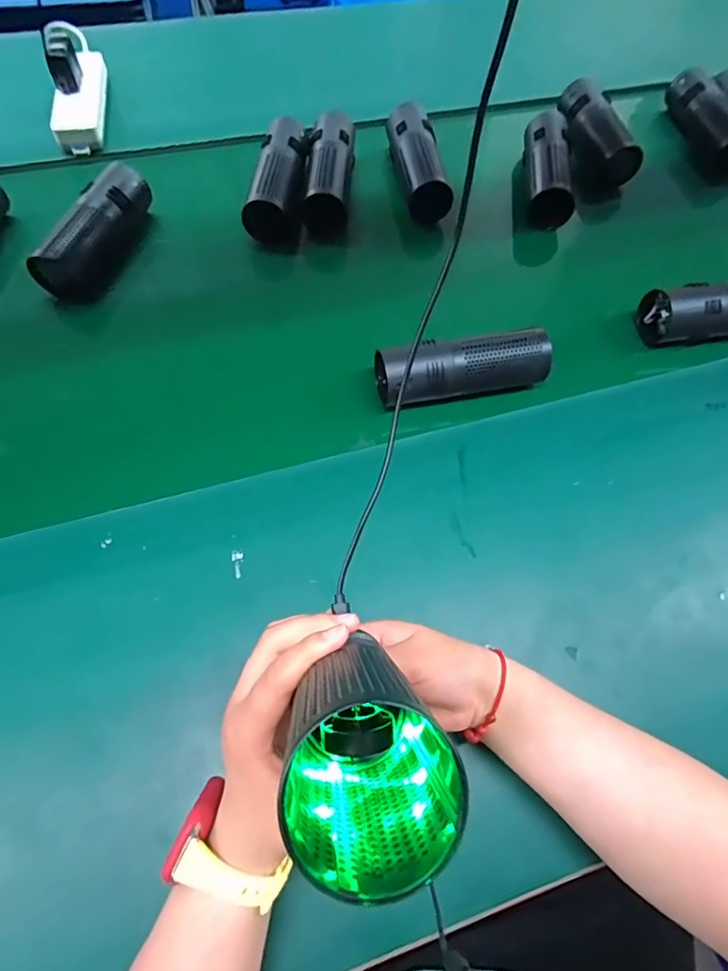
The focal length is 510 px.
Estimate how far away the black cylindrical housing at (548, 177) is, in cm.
66.5
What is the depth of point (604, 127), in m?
0.68
